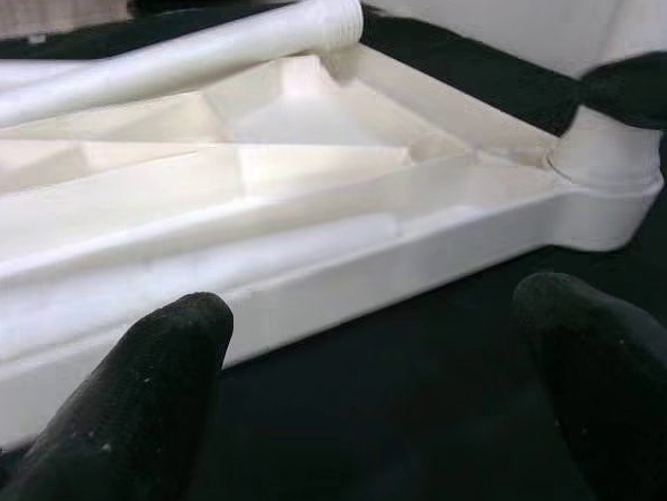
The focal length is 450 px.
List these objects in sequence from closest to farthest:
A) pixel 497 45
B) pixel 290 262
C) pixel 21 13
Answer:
pixel 290 262, pixel 497 45, pixel 21 13

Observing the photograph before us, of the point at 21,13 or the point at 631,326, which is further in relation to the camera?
the point at 21,13

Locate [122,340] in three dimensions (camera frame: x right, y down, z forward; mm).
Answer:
(-35, 15, 75)

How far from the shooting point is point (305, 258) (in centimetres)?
18.5

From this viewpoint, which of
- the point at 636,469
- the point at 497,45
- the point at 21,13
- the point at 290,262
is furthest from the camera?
the point at 21,13

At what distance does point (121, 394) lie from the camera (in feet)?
0.206

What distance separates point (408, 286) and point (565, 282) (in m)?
0.120

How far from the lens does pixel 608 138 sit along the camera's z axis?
20.6 centimetres

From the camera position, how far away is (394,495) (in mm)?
144

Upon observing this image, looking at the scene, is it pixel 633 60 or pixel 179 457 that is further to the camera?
pixel 633 60

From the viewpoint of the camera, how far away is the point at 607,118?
203 mm

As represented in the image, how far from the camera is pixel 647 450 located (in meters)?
0.062

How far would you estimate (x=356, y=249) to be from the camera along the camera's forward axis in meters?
0.188

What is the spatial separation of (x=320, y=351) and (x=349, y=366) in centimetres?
1.5

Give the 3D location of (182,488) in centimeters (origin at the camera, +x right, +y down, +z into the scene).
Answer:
(-2.3, 3.6, 6.9)

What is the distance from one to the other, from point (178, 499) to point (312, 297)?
0.119 metres

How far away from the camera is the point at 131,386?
0.064 metres

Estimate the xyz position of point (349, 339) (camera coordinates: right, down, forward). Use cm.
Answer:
(0.7, 3.9, 19.9)

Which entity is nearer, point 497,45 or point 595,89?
point 595,89

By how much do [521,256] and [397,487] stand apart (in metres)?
0.141

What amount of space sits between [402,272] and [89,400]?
0.153m

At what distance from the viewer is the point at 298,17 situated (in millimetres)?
367

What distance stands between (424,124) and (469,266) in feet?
0.425
